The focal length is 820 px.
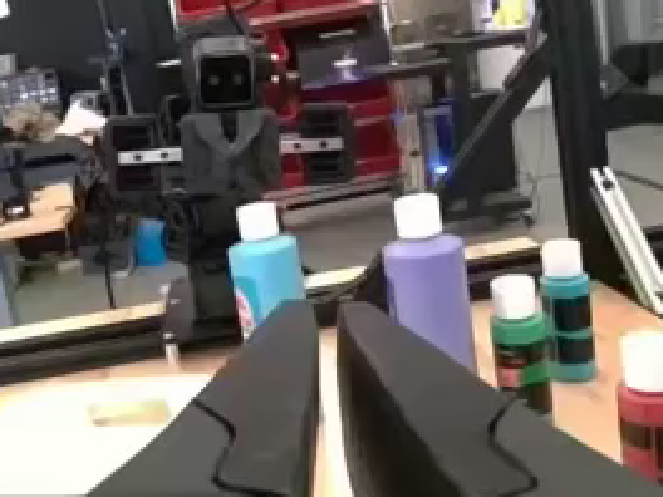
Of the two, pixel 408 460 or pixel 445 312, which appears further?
pixel 445 312

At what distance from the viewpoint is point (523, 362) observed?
534mm

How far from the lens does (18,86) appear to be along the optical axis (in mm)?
4283

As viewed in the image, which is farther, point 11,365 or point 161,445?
point 11,365

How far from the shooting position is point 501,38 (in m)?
3.950

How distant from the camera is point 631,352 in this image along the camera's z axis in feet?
1.385

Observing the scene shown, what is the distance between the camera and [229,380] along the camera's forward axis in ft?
0.265

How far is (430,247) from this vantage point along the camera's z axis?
0.499 m

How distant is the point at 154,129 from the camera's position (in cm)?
63.2

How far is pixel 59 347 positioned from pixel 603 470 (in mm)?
811

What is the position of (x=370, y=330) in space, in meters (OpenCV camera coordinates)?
(0.004, 0.009, 0.095)

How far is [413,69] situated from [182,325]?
357.3 centimetres

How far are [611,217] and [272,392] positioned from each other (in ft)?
2.422

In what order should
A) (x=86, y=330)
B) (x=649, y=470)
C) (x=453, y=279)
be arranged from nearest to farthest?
(x=649, y=470) < (x=453, y=279) < (x=86, y=330)

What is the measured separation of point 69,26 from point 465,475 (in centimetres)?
482.3

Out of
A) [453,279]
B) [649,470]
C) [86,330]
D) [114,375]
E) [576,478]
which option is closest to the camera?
[576,478]

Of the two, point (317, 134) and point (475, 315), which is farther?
point (475, 315)

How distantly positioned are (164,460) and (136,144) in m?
0.585

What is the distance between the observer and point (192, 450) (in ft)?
0.218

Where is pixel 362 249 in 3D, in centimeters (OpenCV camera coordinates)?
(14.7, 0.2, 422.7)

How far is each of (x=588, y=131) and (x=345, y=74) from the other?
3712 millimetres

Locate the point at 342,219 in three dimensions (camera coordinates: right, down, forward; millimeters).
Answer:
(51, -173, 4791)

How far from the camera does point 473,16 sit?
4.388 metres
